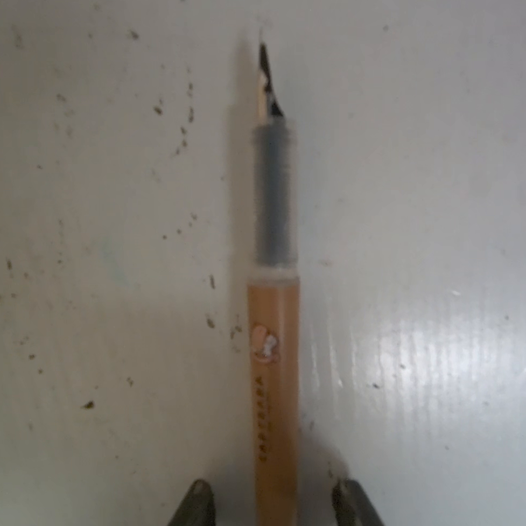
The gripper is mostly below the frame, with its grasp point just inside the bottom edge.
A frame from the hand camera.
pre-approach TCP alignment for the tan-brown pen at (274, 394) ... left: 0.0cm; up: 3.3cm
